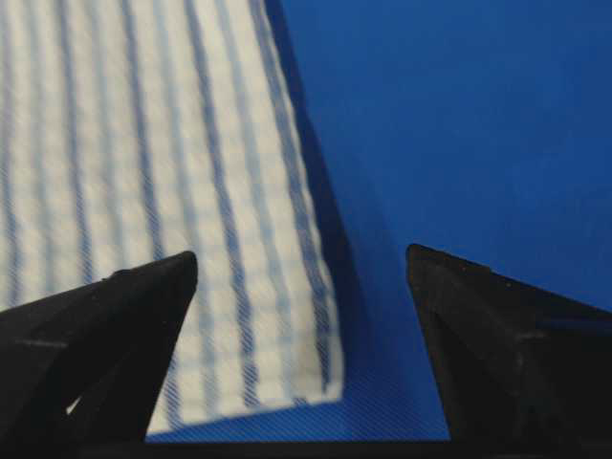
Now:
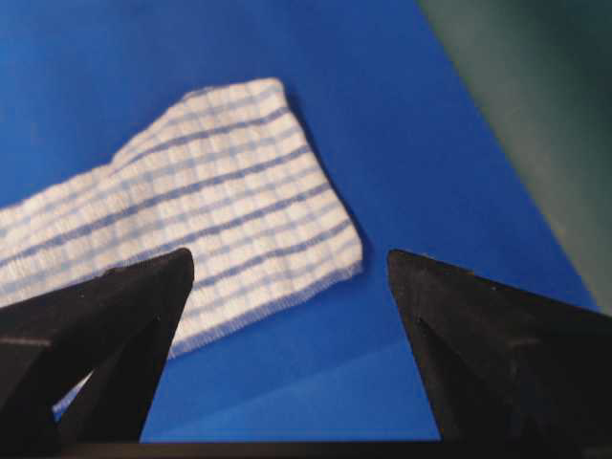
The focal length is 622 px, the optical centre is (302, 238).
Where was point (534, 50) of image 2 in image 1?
out of view
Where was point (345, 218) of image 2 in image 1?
out of view
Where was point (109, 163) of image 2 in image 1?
out of view
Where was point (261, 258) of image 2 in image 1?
out of view
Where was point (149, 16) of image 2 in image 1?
out of view
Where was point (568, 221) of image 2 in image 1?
out of view
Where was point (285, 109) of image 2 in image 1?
out of view
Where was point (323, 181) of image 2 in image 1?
out of view
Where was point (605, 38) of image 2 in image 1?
out of view
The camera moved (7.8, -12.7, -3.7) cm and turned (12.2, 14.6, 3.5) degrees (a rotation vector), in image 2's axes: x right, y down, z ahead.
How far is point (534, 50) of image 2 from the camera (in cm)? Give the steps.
Match in image 1: out of view, so can't triangulate
Estimated depth ≈ 39.2 cm
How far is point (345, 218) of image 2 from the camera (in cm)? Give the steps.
Match in image 1: out of view, so can't triangulate
Estimated depth ≈ 33.3 cm
